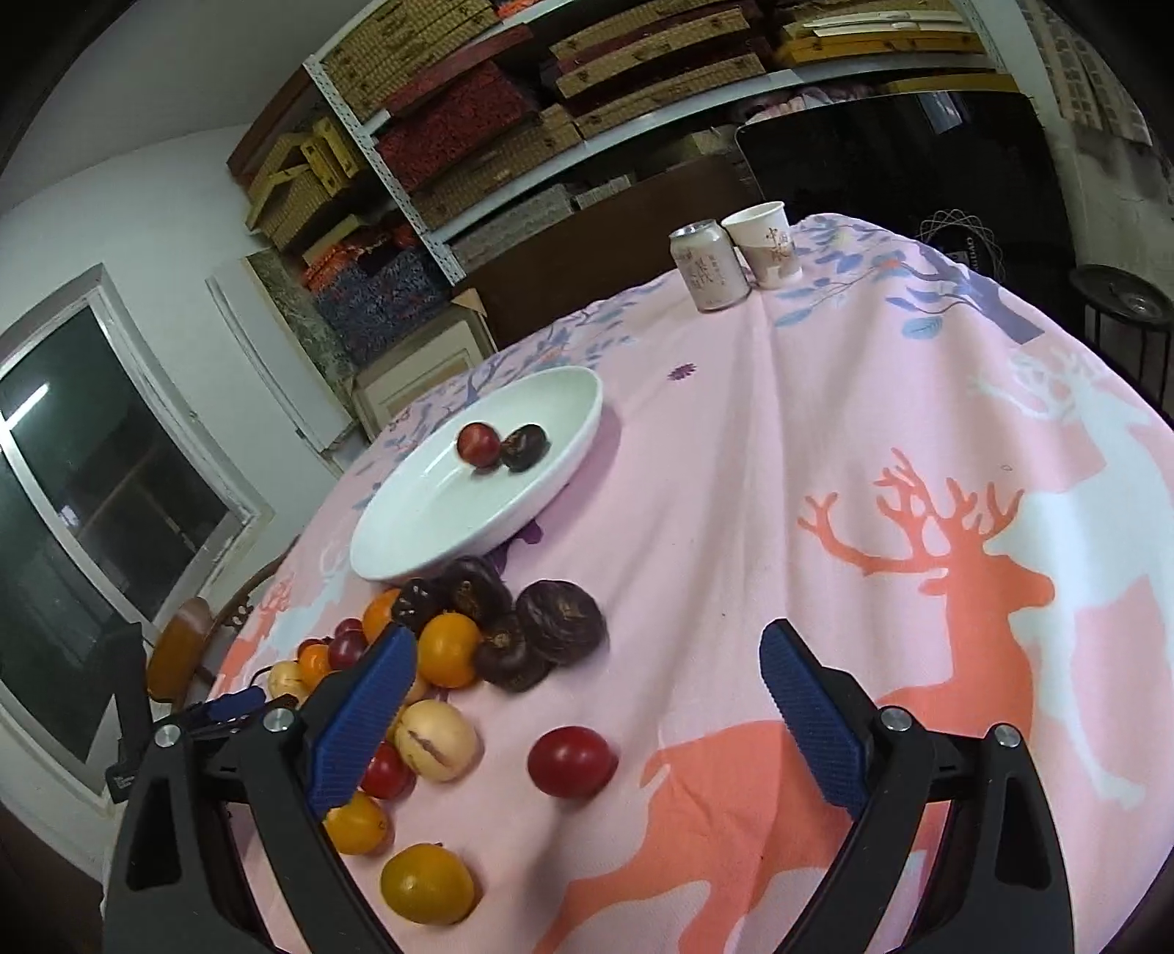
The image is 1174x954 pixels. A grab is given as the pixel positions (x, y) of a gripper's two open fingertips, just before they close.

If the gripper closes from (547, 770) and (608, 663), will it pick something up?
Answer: No

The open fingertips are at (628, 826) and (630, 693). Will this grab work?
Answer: No

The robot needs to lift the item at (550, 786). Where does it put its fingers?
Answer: [[544, 823], [612, 710]]

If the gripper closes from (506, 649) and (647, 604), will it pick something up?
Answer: Yes

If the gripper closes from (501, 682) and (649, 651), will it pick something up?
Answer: No

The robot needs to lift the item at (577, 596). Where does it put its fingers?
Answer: [[528, 673], [616, 591]]

